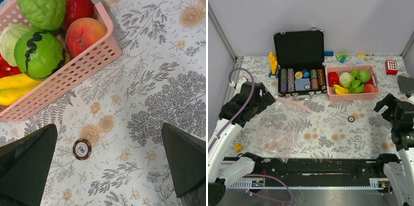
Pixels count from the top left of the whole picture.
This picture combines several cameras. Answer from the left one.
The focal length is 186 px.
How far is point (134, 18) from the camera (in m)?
0.359
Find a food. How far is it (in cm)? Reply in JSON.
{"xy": [38, 53], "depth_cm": 27.5}
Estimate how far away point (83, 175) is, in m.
0.345
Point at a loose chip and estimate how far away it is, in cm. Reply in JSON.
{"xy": [82, 149], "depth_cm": 35.2}
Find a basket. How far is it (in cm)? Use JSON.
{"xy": [68, 77], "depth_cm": 33.5}
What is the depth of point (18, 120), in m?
0.399
